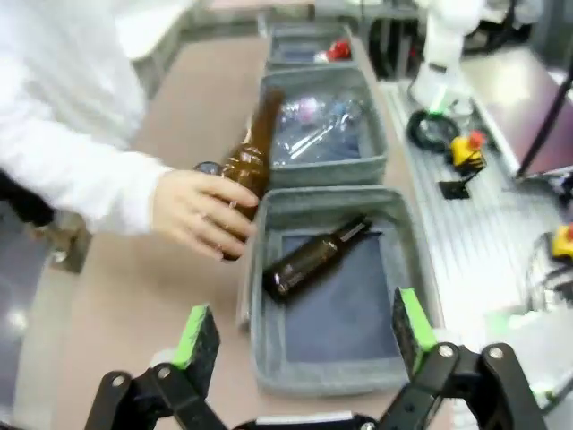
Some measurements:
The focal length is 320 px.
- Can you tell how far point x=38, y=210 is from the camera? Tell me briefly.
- It's about 1175 millimetres away.
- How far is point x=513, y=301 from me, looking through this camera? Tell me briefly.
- It's roughly 565 millimetres from the lens.
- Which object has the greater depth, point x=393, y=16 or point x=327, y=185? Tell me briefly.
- Point x=393, y=16 is deeper.
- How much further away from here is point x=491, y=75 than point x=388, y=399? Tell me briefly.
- That's about 549 millimetres.
